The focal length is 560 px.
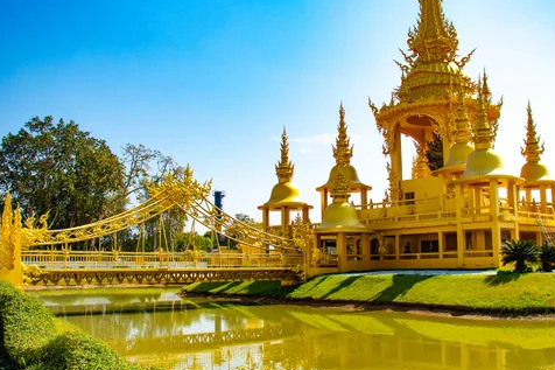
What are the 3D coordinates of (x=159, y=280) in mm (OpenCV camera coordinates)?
(-4616, 3742, 21945)

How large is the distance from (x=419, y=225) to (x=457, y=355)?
13.1 metres

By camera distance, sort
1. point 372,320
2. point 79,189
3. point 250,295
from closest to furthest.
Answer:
point 372,320 < point 250,295 < point 79,189

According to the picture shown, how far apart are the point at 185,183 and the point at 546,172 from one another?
61.9 ft

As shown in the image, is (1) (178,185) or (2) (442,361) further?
(1) (178,185)

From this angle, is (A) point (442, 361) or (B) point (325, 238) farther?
(B) point (325, 238)

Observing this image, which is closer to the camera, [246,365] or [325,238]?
[246,365]

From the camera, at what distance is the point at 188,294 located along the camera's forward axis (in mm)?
32572

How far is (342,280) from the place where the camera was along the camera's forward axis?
23.4m

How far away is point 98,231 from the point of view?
838 inches

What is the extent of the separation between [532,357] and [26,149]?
34230 mm

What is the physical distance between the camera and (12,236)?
18.0 metres

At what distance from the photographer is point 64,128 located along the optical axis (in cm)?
3811

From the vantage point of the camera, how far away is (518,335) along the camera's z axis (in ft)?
45.5

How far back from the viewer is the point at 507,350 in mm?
11847

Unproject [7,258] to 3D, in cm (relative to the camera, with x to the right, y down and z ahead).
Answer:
(-851, 232, 1794)

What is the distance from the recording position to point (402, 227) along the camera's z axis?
82.2ft

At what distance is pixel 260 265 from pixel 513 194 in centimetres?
1126

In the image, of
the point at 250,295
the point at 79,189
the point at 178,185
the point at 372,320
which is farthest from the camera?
the point at 79,189

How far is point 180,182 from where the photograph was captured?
23.6 meters

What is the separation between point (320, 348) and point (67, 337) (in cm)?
890

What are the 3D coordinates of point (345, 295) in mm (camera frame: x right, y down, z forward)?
(2697, 4377, 21819)

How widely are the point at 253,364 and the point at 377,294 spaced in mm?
10192
